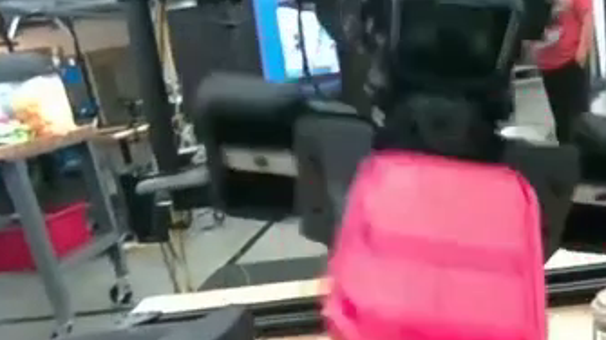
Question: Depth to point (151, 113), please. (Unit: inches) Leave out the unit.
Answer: 46.8

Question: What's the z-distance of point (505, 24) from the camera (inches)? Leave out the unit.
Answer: 7.9

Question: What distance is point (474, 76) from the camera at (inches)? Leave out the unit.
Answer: 8.6

